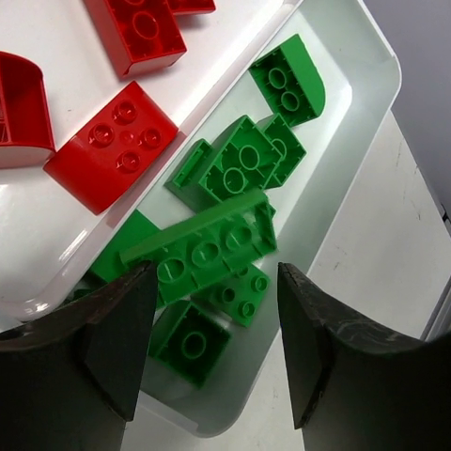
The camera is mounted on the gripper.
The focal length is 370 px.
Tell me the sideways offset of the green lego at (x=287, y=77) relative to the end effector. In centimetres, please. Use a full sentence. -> The sideways correction needed to align the end effector with the green lego at (x=287, y=77) is 4.0 centimetres right.
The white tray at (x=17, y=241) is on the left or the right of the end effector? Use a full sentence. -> To grasp the white tray at (x=17, y=241), the jaws have to slide left.
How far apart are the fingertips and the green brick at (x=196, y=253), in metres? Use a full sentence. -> The straight-line distance between the gripper tips and the green brick at (x=196, y=253) is 0.015 metres.
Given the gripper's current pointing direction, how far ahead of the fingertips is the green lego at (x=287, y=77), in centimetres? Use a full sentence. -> Counting only the direction the gripper points, the green lego at (x=287, y=77) is ahead of the jaw tips by 13.1 centimetres.
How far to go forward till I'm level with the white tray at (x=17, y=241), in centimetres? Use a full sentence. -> The fingertips would come level with the white tray at (x=17, y=241) after a forward move of 1.4 centimetres.
